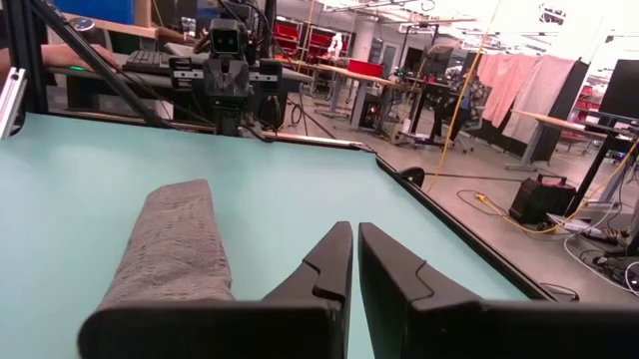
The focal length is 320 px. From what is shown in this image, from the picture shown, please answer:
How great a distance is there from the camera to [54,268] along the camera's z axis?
28.1 centimetres

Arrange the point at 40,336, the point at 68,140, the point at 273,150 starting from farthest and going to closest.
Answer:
the point at 273,150
the point at 68,140
the point at 40,336

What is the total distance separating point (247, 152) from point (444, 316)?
0.661 metres

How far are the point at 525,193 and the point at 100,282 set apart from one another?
276.1 centimetres

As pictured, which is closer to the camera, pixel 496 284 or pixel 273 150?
pixel 496 284

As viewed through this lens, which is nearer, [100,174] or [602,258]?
[100,174]

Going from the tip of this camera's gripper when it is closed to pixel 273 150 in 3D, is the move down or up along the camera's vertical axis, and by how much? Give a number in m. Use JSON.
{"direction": "up", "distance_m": 0.088}

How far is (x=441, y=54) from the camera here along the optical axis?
3.613m

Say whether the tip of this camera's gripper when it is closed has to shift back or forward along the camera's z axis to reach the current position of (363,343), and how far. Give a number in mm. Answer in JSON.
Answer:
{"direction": "forward", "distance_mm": 171}

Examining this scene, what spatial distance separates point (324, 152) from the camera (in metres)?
0.799

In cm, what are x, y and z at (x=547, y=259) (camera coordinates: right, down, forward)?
(142.2, 50.3, 199.8)

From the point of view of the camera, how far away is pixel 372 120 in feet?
12.990

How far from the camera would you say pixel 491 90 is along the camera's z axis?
3629 millimetres

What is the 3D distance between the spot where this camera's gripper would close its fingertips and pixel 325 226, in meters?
0.348

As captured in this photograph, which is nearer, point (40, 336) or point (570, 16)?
point (40, 336)

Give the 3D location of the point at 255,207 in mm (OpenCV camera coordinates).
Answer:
(-98, 40, 464)

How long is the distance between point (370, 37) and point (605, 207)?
3.435 meters

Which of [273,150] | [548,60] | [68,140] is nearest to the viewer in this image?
[68,140]

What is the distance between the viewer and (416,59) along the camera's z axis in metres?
3.784

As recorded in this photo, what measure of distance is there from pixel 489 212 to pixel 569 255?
1.912 feet

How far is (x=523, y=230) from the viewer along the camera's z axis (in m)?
2.346

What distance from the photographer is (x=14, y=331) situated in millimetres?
222

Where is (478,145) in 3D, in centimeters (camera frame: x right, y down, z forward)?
(186.8, -42.2, 380.2)

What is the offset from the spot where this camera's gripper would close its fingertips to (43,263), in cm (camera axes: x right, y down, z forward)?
(-26.1, 5.6, 17.4)

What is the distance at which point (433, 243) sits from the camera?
0.479m

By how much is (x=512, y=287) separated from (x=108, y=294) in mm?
449

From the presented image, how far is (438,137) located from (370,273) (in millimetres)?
4078
